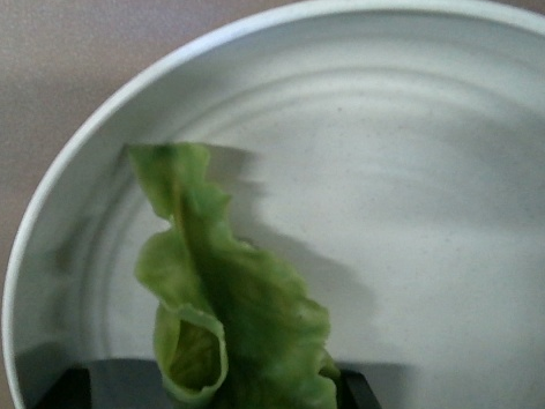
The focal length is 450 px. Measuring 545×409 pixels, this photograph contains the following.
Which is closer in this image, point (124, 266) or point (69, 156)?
point (69, 156)

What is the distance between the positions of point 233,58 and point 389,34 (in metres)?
0.035

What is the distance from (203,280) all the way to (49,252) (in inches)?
1.93

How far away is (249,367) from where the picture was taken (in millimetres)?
116

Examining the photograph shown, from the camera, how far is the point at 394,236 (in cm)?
12.7

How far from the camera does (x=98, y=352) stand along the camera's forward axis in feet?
0.471

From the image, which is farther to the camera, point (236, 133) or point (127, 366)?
point (127, 366)

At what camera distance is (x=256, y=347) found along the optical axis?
11.5cm

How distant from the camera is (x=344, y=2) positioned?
0.097 m

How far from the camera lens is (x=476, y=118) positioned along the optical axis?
11.6cm

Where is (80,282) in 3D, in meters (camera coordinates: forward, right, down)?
(0.135, -0.060, 0.024)

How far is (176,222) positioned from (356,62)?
0.059 meters

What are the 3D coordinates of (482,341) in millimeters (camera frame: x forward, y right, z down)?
(134, 62, 41)

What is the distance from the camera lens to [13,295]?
0.401 feet

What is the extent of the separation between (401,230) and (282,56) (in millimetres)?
57

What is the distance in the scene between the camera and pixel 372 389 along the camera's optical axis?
5.69 inches

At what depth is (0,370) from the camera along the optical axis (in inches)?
5.95

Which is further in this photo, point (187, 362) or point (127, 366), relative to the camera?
point (127, 366)

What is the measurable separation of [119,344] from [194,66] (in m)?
0.094

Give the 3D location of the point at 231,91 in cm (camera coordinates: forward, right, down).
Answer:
(11.3, -1.0, -2.8)

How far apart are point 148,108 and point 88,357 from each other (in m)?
0.087
